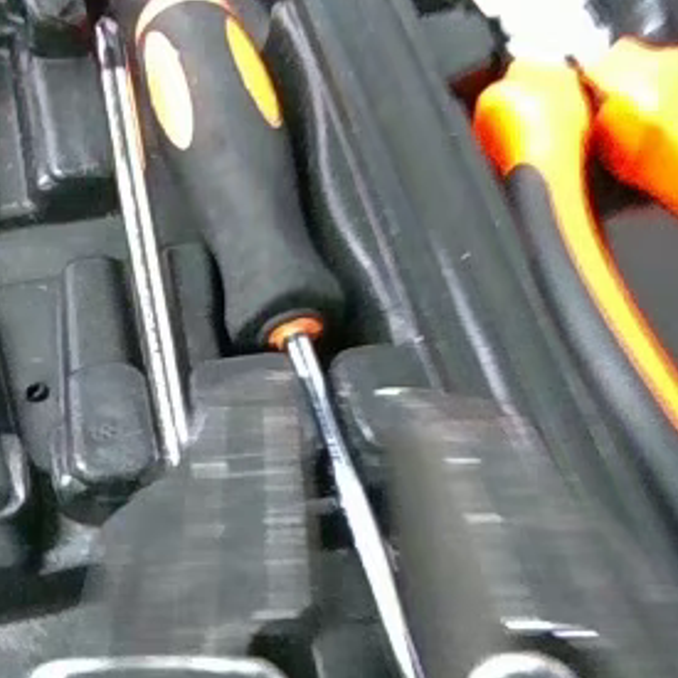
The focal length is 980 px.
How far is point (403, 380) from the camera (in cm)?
14.8
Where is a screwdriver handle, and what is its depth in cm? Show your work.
Position in the image: (210, 85)
Edges: (177, 180), (287, 145)
Apparent size = √((287 − 177)² + (180 − 145)²) = 115 px
Real size ≈ 2.1 cm
Distance from the camera = focal length × real size / apparent size = 980 × 2.1 / 115 = 17.9 cm
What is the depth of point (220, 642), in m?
0.07
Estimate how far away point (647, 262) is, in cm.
16.6
